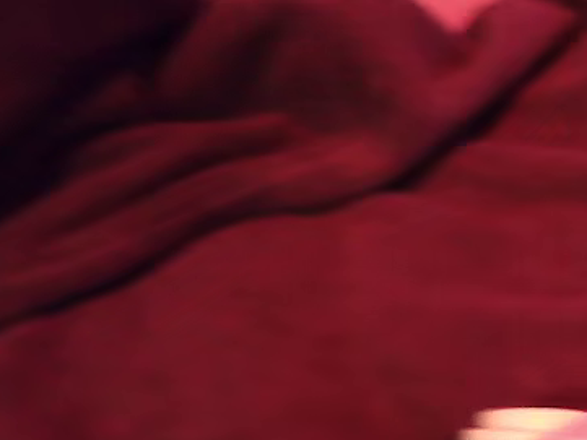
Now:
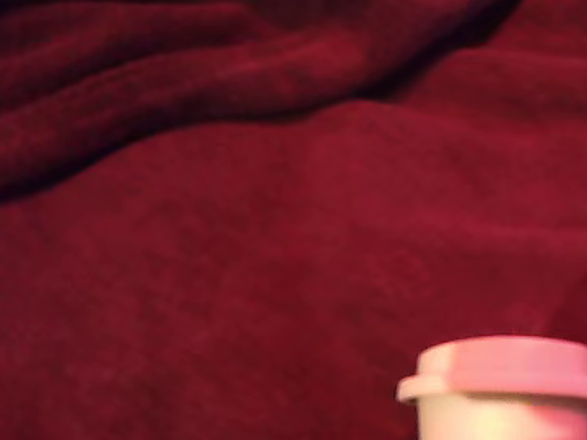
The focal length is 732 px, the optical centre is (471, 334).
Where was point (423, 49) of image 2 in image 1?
[435, 147]
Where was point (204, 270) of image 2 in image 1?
[267, 344]
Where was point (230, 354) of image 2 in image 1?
[293, 413]
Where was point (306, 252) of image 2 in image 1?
[349, 325]
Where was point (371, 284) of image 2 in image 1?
[403, 351]
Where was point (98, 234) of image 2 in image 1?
[179, 318]
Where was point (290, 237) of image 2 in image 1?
[335, 314]
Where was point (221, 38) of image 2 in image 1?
[268, 146]
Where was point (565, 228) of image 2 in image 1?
[559, 296]
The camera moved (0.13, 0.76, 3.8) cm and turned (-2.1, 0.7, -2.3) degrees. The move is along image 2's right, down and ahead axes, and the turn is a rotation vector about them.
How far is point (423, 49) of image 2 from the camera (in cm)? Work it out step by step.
Same point in image 1: (435, 147)
Lens distortion: small
Corrected for the turn = (435, 147) rotated by (2.1, -0.7, 2.3) degrees = (434, 117)
Parallax in y = 117 - 49 = 68 px
Pixels from centre = 117 - 334 = -217 px
Depth = (focal length * move down - pixels from centre * move ahead) / parallax = (732 * 0.76 - (-217) * 3.8) / 68 = (556.32 - (-824.6)) / 68 = 1380.92 / 68 = 20.3 cm
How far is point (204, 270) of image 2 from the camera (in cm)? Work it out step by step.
Same point in image 1: (267, 344)
Lens distortion: small
Corrected for the turn = (267, 344) rotated by (2.1, -0.7, 2.3) degrees = (258, 309)
Parallax in x = 258 - 204 = 54 px
Pixels from centre = 258 - 471 = -213 px
Depth = (focal length * move right - pixels from centre * move ahead) / parallax = (732 * 0.13 - (-213) * 3.8) / 54 = (95.16 - (-809.4)) / 54 = 904.56 / 54 = 16.8 cm
